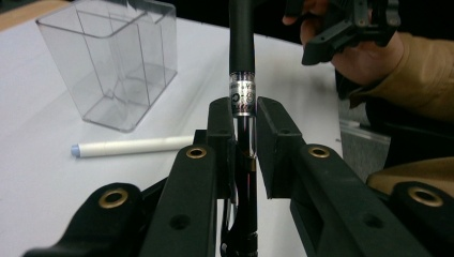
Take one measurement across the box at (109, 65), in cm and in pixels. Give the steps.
Physical size ≈ 13.2 cm
Edge pixels: (57, 65), (176, 65)
Size in pixels = 176 − 57 = 119 px
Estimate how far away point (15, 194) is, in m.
0.184
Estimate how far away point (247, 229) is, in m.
0.091
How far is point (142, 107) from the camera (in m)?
0.248
